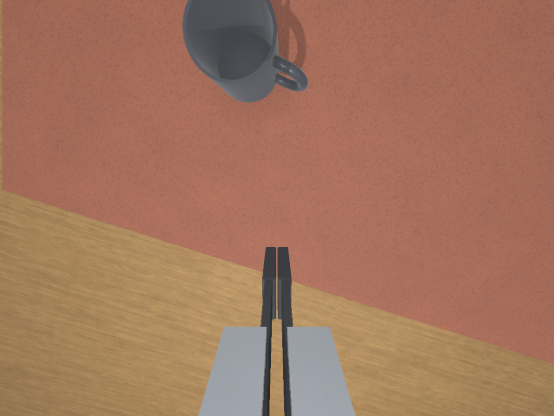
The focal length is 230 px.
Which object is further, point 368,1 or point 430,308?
point 430,308

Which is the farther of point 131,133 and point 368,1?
point 131,133

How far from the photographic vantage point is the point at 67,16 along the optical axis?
26.7 cm

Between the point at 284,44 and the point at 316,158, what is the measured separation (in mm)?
137

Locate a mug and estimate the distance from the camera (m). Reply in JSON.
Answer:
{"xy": [239, 47], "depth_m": 0.266}

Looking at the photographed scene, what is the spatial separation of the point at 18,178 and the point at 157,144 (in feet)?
0.688

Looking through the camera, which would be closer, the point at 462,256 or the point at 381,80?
the point at 381,80

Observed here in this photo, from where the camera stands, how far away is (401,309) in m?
0.362

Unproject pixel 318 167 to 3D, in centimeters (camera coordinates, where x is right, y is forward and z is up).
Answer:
(5.6, 30.6, 5.4)

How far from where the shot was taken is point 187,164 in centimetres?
31.0

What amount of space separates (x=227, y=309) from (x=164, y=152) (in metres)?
1.175

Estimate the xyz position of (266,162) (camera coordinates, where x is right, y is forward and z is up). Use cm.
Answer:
(-1.4, 30.6, 6.1)

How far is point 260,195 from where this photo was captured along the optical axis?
0.318 meters

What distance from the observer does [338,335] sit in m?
1.309

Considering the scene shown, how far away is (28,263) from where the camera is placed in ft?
4.061

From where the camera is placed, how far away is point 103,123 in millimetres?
298

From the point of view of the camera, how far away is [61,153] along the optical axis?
311 mm

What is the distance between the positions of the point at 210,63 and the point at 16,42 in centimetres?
24.9
